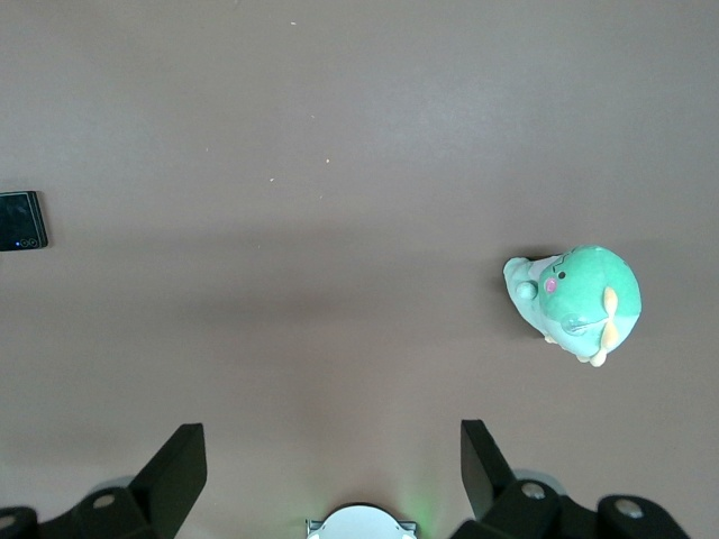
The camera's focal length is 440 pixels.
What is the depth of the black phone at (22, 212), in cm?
64.1
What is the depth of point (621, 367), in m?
0.650
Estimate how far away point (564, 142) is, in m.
0.577
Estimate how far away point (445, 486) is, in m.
0.717
